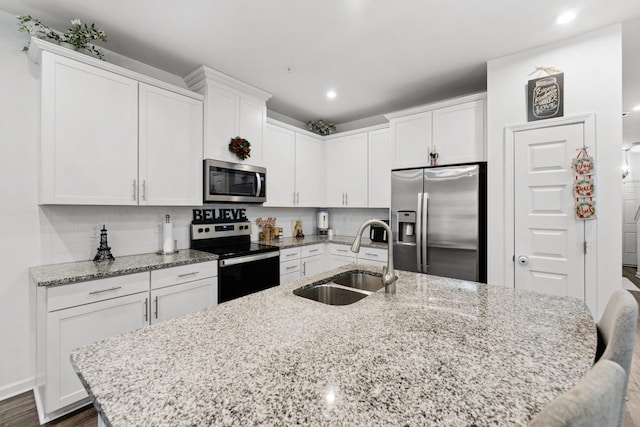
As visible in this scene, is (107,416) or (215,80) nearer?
(107,416)

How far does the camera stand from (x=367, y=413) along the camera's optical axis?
23.1 inches

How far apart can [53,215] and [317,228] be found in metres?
3.07

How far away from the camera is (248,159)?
312 centimetres

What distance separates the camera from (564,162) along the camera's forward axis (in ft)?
7.38

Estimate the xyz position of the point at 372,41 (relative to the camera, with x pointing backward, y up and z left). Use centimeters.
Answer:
(-230, 140, -43)

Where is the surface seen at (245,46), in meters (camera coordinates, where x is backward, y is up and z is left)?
(-2.38, 1.41, 0.63)

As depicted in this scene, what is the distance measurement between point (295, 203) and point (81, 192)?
223 centimetres

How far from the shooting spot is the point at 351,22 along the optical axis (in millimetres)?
2062

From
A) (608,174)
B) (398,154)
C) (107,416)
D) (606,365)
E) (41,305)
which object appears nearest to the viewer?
(606,365)

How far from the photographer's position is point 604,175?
2.10 m

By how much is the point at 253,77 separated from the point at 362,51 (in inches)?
45.5

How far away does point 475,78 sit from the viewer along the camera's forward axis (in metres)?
2.92

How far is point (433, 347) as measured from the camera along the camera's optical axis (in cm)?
87

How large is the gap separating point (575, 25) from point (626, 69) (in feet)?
4.63

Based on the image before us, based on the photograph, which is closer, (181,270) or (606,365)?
(606,365)

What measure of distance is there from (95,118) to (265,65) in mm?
1471

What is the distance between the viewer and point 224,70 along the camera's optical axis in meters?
2.78

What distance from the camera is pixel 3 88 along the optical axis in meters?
1.98

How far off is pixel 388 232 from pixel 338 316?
1.85 feet

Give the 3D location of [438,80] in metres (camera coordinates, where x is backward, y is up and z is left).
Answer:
(-2.98, 1.40, -1.25)

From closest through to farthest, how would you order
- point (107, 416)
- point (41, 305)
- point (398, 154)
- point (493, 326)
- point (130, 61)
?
1. point (107, 416)
2. point (493, 326)
3. point (41, 305)
4. point (130, 61)
5. point (398, 154)
